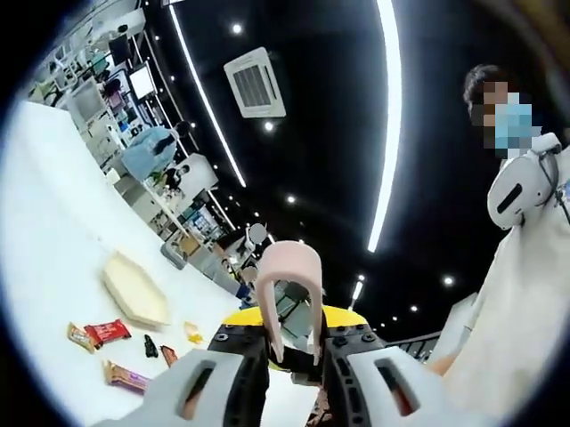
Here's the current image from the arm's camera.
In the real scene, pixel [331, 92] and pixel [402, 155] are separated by 1.00 m, point to point.
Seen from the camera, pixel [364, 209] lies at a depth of 2.66 m.
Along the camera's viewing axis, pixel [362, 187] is 2.39 m out.
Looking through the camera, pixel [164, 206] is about 2.60 m away.
